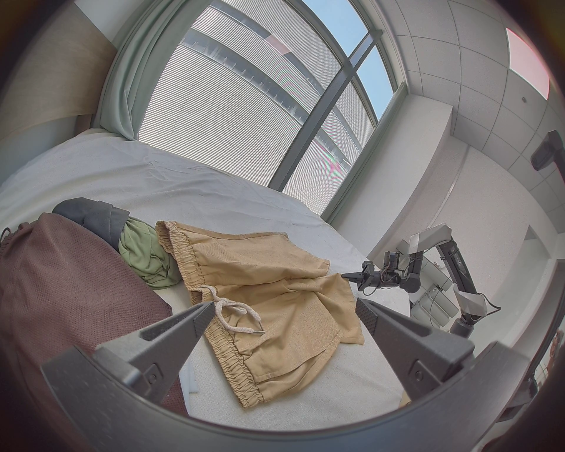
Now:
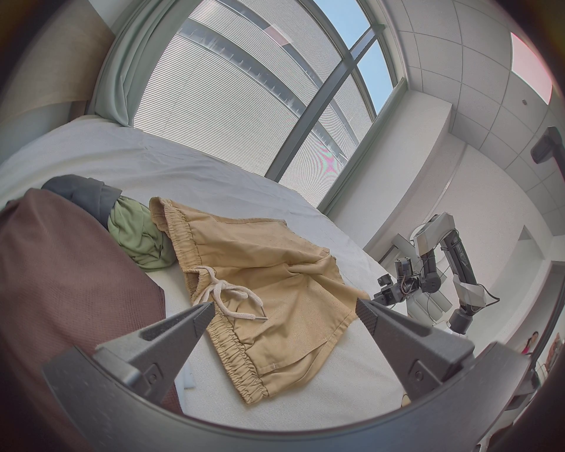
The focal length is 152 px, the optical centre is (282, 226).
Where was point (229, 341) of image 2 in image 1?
[229, 352]
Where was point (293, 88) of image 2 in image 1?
[295, 96]
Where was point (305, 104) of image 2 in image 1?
[308, 111]
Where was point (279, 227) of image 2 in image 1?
[280, 240]
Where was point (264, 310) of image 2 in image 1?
[262, 324]
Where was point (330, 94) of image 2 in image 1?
[332, 101]
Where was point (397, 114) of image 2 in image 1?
[397, 119]
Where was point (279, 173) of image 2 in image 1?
[284, 181]
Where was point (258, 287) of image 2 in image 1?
[257, 302]
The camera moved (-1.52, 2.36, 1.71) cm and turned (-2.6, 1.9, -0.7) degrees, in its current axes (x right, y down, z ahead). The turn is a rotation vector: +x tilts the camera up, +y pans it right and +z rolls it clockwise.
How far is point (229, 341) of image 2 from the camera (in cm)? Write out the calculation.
Match in image 1: (229, 352)
Lens distortion: too large to triangulate
Depth by eye ≈ 14.6 cm
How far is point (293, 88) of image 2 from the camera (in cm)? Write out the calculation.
Match in image 1: (295, 96)
Lens distortion: too large to triangulate
Depth by eye ≈ 108.1 cm
